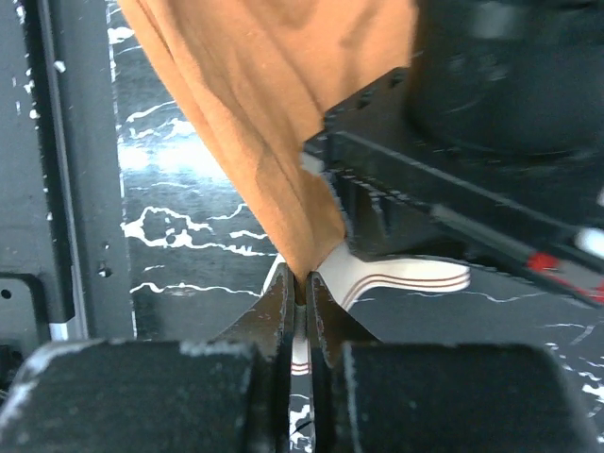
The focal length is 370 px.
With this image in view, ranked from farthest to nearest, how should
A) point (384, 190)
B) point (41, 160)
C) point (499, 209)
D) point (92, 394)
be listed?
point (41, 160), point (384, 190), point (499, 209), point (92, 394)

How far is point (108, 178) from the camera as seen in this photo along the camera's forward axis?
0.222 metres

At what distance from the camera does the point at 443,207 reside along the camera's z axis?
10.2cm

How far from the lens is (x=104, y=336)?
0.244 m

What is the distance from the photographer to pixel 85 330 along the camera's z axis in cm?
24.5

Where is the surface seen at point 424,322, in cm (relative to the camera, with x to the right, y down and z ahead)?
(7.4, 5.7, 23.0)

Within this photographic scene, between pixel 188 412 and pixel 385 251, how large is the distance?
149mm

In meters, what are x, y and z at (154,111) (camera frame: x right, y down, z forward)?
(-0.083, -0.065, 0.200)

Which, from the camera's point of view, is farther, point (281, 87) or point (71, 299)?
point (71, 299)

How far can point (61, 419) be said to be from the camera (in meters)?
0.030

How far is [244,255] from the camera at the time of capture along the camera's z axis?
220mm

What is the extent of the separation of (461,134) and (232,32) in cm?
12.4

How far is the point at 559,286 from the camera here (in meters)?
0.092

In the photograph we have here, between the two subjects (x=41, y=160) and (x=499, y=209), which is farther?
(x=41, y=160)

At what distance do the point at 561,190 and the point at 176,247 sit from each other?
190mm

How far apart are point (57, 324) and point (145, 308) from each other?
0.058m

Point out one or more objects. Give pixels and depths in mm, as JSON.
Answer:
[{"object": "brown fabric", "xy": [274, 113], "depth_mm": 174}]

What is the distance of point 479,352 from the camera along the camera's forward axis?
0.034 meters
